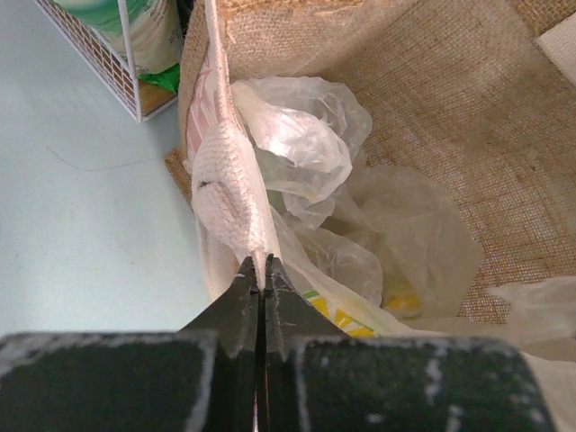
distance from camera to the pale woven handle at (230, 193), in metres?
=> Around 0.130 m.
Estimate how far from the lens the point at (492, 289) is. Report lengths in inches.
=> Depth: 11.7 in.
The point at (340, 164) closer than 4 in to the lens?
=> No
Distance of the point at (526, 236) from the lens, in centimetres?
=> About 28.6 cm from the camera.
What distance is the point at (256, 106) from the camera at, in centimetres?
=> It's roughly 18.5 cm from the lens.
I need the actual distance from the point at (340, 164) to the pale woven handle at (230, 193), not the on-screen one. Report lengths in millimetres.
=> Somewhere around 100 mm.
